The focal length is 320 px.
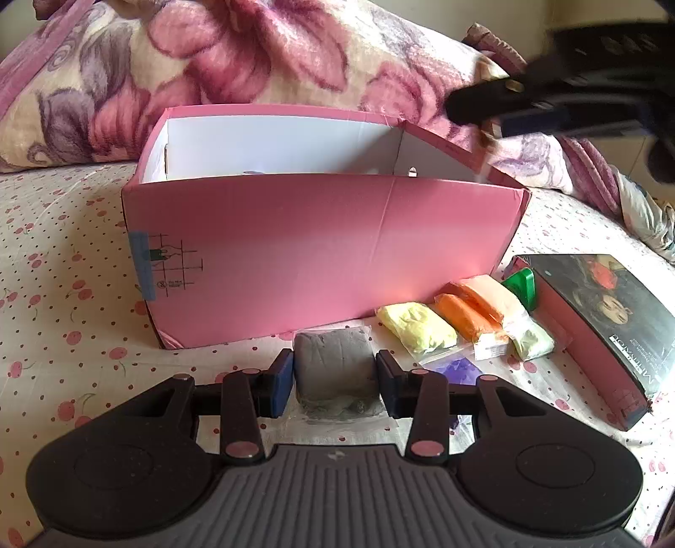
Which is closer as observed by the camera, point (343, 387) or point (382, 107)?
point (343, 387)

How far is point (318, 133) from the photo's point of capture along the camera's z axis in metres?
0.318

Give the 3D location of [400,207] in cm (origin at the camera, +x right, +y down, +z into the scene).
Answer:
(3.6, -4.0, 16.9)

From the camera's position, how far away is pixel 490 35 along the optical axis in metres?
0.563

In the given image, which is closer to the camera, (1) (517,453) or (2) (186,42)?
(1) (517,453)

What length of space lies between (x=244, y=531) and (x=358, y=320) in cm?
18.2

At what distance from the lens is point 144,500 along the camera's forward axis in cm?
3.9

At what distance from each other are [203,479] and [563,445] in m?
0.078

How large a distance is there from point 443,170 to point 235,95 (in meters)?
0.303

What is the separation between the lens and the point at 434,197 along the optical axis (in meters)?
0.174

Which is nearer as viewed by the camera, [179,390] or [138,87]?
[179,390]

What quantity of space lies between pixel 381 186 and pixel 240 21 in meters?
0.409

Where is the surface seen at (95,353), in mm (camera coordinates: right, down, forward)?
(-147, 45, 149)

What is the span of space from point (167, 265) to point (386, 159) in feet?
1.032

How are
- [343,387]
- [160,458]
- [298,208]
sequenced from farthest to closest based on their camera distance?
1. [298,208]
2. [343,387]
3. [160,458]

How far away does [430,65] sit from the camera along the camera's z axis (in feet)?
1.392

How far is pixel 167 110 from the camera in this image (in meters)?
0.238

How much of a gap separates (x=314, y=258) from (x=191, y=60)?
0.401m

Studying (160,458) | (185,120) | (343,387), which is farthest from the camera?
(185,120)

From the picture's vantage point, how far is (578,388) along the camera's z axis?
18.3cm

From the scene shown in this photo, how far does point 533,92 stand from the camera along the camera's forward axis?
8.2 cm

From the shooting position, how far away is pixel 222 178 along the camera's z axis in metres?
0.121

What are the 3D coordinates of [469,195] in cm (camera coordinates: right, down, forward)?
(8.7, -5.5, 18.5)
